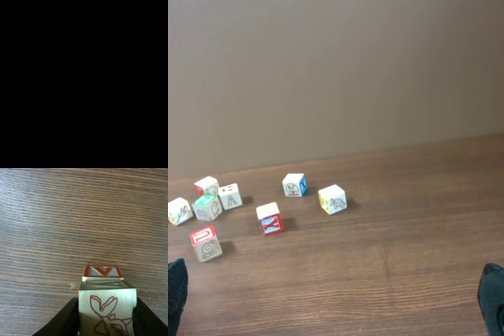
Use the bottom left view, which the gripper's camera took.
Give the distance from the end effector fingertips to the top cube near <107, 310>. It's 1.3 cm.
